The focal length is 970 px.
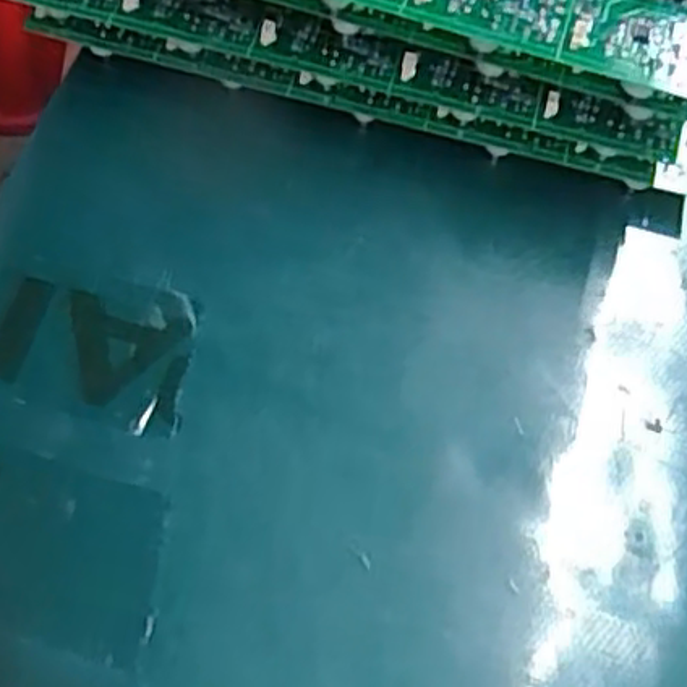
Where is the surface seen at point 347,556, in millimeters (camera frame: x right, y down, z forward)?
(1, 55, 263)

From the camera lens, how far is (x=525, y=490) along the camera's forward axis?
10.71 inches

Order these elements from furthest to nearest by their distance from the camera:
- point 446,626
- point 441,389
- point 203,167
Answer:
point 203,167 → point 441,389 → point 446,626

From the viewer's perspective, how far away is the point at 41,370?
27.3 cm

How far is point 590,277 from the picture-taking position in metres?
0.299

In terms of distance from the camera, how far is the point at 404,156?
0.312 meters

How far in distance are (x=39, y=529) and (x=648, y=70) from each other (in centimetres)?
20.4

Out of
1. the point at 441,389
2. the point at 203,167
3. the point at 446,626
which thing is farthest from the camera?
the point at 203,167

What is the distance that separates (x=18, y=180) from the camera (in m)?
0.302

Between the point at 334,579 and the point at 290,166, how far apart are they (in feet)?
0.429

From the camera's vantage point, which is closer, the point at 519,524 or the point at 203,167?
the point at 519,524

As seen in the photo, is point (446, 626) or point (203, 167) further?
point (203, 167)

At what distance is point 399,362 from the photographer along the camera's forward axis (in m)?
0.285

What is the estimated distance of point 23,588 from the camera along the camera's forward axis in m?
0.255

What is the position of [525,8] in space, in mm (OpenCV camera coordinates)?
(52, -96, 268)

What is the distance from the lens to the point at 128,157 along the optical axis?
31.2cm

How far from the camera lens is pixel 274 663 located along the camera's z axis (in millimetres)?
250

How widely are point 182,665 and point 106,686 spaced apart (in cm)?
1.9

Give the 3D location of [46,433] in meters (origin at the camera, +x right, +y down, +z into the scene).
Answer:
(-0.081, 0.024, 0.267)

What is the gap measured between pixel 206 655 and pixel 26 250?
12.7 centimetres

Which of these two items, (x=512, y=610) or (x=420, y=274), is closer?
(x=512, y=610)

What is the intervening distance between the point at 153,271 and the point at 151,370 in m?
0.032

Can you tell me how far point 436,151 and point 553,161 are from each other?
3.7 cm
